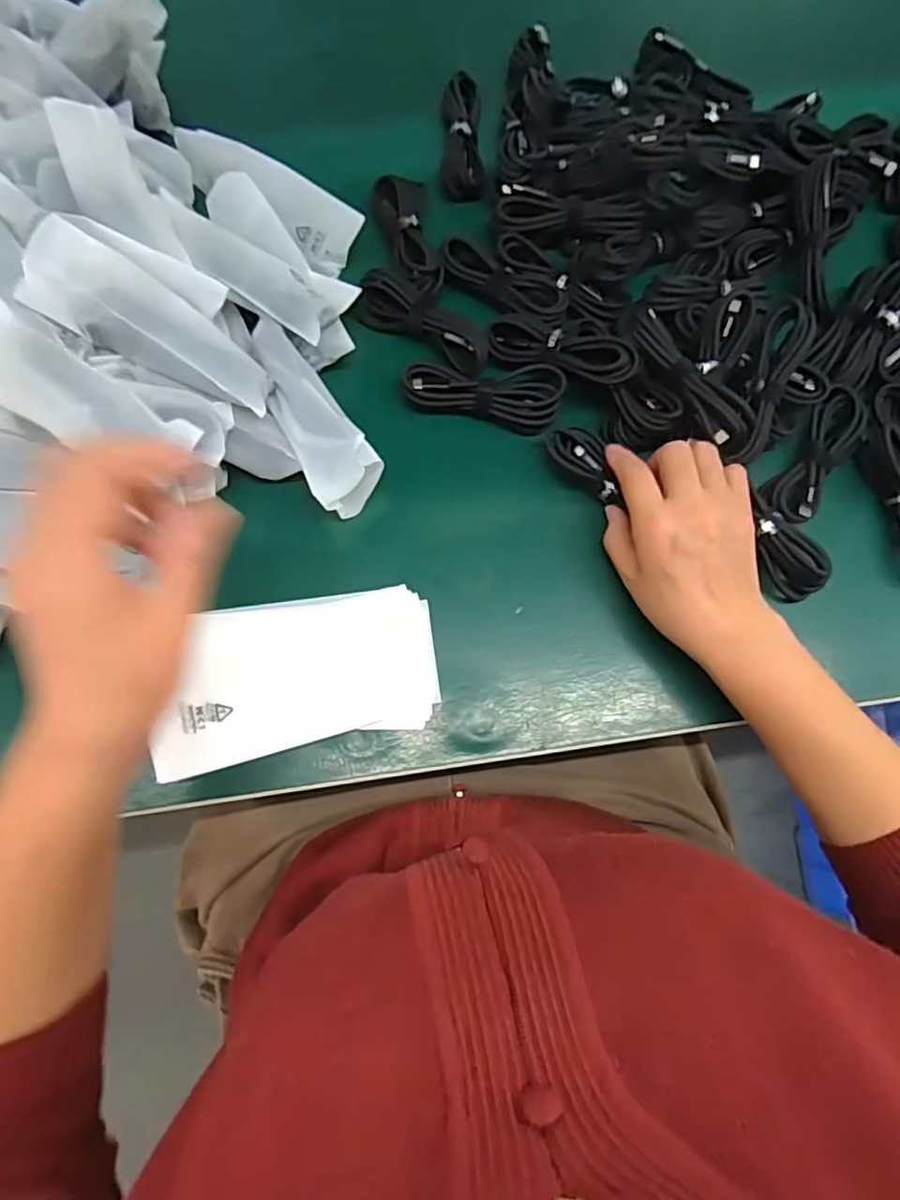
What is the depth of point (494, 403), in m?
0.42
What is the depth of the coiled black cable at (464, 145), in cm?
48.3
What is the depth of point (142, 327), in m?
0.36
